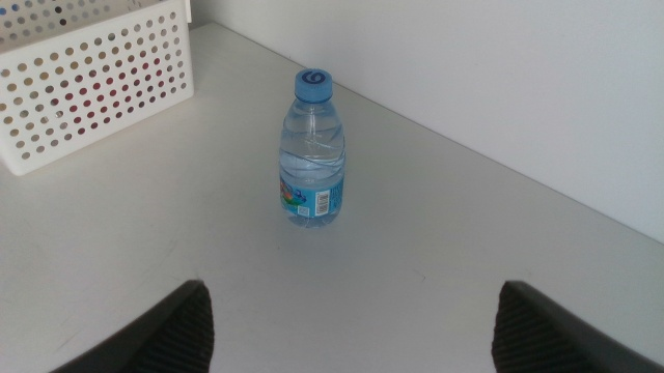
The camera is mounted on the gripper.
Side to side, the width of the blue cap is about 1.2 inches.
Side to side, the width of the bottle is about 2.3 inches.
In this image, the depth of the bottle is roughly 16.6 inches.
